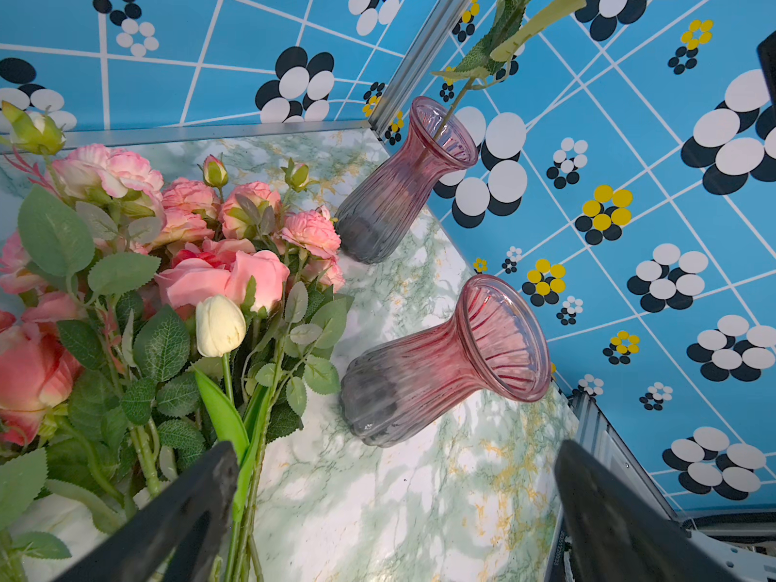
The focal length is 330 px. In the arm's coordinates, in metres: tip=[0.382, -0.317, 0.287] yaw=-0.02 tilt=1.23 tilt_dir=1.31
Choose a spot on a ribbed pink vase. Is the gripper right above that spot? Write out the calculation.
Ribbed pink vase: at (418, 374)
Going straight down, the gripper lands at: (208, 522)
Error right in the image ≈ 0.115 m
Error up in the image ≈ 0.095 m
Image right, in the arm's axes = (cos(yaw), sin(yaw)) = (cos(-0.02), sin(-0.02)) = (1.000, -0.020)
Image up, in the arm's axes = (-sin(yaw), cos(yaw)) = (0.020, 1.000)
Move = error right × image right + error up × image up = 0.115 × (1.000, -0.020) + 0.095 × (0.020, 1.000) = (0.117, 0.093) m
New position = tip + move = (0.382, -0.317) + (0.117, 0.093) = (0.499, -0.224) m
Length of the move = √(0.117² + 0.093²) = 0.149 m
Lined up (within 0.02 m)? 0.149 ≥ 0.02, so no
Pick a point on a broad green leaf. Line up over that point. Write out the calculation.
Broad green leaf: at (56, 235)
Going straight down, the gripper lands at: (208, 522)
Error right in the image ≈ -0.158 m
Error up in the image ≈ 0.132 m
Image right, in the arm's axes = (cos(yaw), sin(yaw)) = (cos(-0.02), sin(-0.02)) = (1.000, -0.020)
Image up, in the arm's axes = (-sin(yaw), cos(yaw)) = (0.020, 1.000)
Move = error right × image right + error up × image up = -0.158 × (1.000, -0.020) + 0.132 × (0.020, 1.000) = (-0.155, 0.135) m
New position = tip + move = (0.382, -0.317) + (-0.155, 0.135) = (0.227, -0.182) m
Length of the move = √((-0.155)² + 0.135²) = 0.206 m
Lined up to begin with (within 0.02 m)? 0.206 ≥ 0.02, so no
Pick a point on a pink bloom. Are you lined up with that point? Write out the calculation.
Pink bloom: at (308, 229)
Going straight down, the gripper lands at: (208, 522)
Error right in the image ≈ 0.002 m
Error up in the image ≈ 0.232 m
Image right, in the arm's axes = (cos(yaw), sin(yaw)) = (cos(-0.02), sin(-0.02)) = (1.000, -0.020)
Image up, in the arm's axes = (-sin(yaw), cos(yaw)) = (0.020, 1.000)
Move = error right × image right + error up × image up = 0.002 × (1.000, -0.020) + 0.232 × (0.020, 1.000) = (0.007, 0.232) m
New position = tip + move = (0.382, -0.317) + (0.007, 0.232) = (0.389, -0.085) m
Length of the move = √(0.007² + 0.232²) = 0.232 m
Lined up (within 0.02 m)? 0.232 ≥ 0.02, so no
